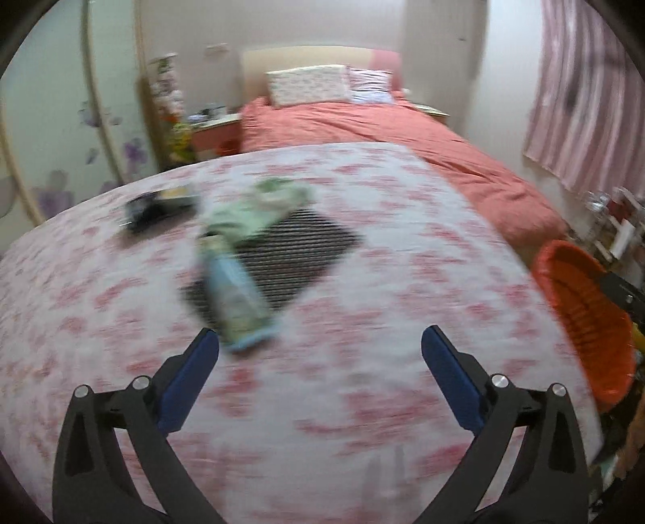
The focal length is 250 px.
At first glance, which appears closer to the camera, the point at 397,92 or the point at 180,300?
the point at 180,300

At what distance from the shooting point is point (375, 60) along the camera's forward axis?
166.5 cm

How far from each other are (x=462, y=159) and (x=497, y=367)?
1.233m

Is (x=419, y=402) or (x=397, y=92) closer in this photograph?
(x=419, y=402)

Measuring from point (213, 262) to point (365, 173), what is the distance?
0.242 metres

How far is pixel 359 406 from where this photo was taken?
0.135 m

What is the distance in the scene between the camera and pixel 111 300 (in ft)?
0.593

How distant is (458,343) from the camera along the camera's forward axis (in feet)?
0.526

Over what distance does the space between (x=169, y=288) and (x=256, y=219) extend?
0.112 m

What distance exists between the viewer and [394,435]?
121 mm

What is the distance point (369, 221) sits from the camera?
256 mm

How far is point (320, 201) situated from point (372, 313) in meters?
0.153

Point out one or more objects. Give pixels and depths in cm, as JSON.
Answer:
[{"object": "black striped mat", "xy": [290, 258], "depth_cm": 21.7}, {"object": "dark packet", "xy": [157, 210], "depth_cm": 25.0}, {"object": "floral-cloth table", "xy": [363, 403], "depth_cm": 13.6}, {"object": "blue-green wrapper", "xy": [234, 294], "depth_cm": 17.2}, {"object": "crumpled green wrapper", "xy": [262, 206], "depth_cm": 25.7}]

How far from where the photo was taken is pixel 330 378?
14.8cm

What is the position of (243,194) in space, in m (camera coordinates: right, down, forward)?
(-0.098, -0.088, 0.294)

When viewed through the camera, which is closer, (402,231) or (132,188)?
(402,231)

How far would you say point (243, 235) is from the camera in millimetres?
222

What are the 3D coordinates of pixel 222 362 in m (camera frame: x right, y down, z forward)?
(-0.068, 0.068, 0.153)
